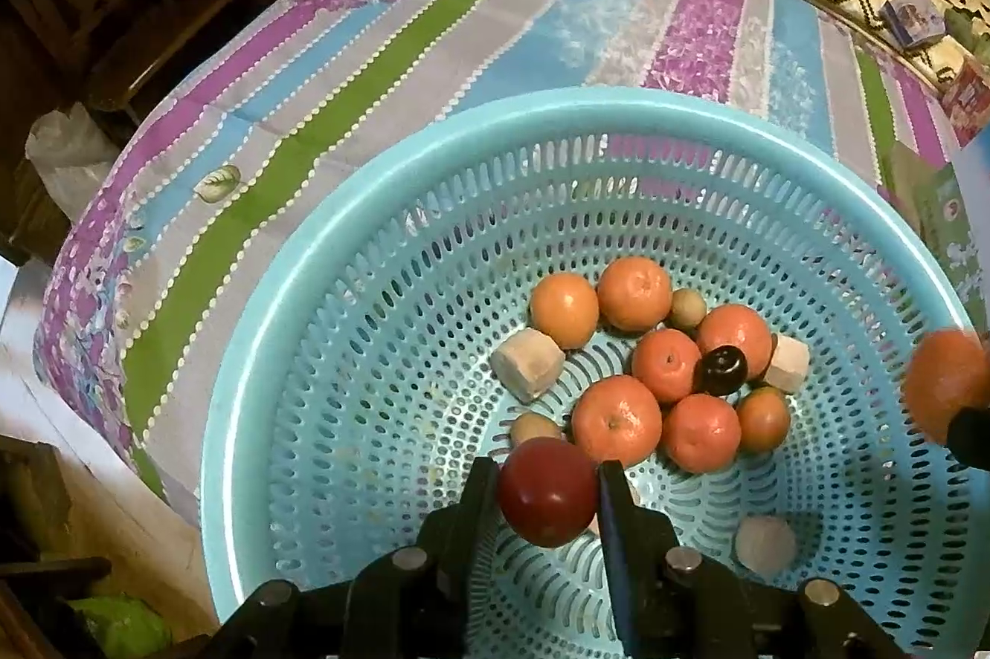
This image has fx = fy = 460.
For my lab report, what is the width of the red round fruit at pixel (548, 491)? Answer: 0.03 m
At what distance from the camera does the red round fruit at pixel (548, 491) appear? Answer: 0.11 m
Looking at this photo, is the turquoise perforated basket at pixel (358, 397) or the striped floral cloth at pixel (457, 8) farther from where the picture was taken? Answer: The striped floral cloth
